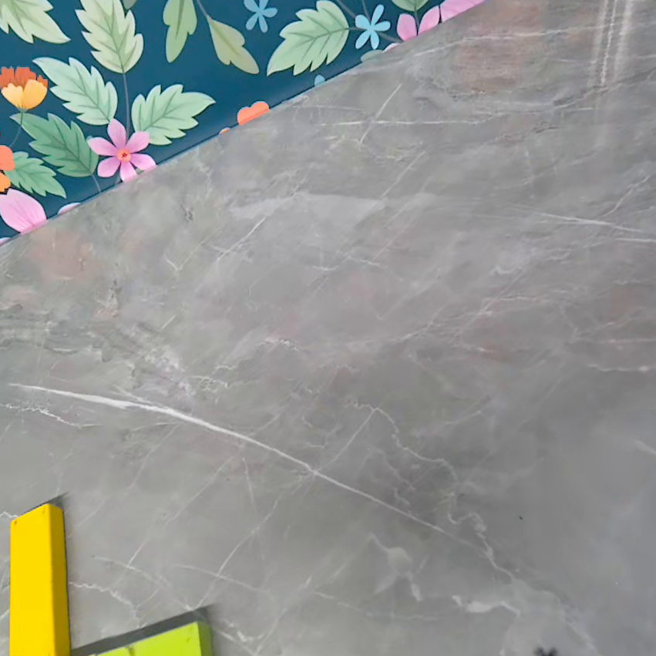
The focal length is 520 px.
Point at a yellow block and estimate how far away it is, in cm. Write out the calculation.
Location: (38, 533)
Edges: (10, 589), (67, 589)
Span in pixels = 67 − 10 = 57 px
True span ≈ 3.5 cm
Depth = focal length × true span / span in pixels = 520 × 3.5 / 57 = 31.9 cm
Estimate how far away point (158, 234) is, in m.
0.437
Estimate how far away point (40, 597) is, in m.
0.302
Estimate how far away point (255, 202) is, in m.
0.415
